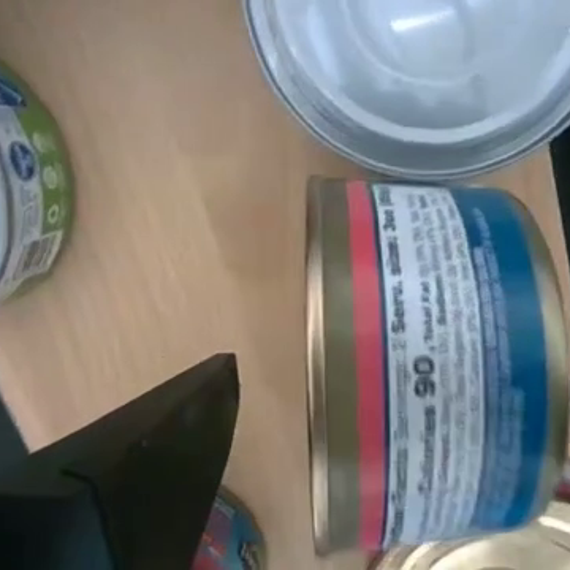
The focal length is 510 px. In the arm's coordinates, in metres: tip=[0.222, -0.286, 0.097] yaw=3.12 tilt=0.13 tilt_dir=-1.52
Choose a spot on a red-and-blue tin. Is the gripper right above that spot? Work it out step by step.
Red-and-blue tin: at (433, 357)
Where the gripper would land: (406, 373)
Offset right in the picture: about 0.002 m
Offset up in the picture: about 0.012 m
Picture right, in the arm's axes = (cos(yaw), sin(yaw)) = (cos(3.12), sin(3.12)) = (-1.000, 0.022)
Picture up, in the arm's axes = (-sin(yaw), cos(yaw)) = (-0.022, -1.000)
Move = offset right * picture right + offset up * picture up = 0.002 * (-1.000, 0.022) + 0.012 * (-0.022, -1.000) = (-0.002, -0.012) m
Target = tip + move = (0.222, -0.286) + (-0.002, -0.012) = (0.220, -0.298) m
Length of the move = sqrt((-0.002)^2 + (-0.012)^2) = 0.012 m
Lined up (within 0.02 m)? 0.012 < 0.02, so yes
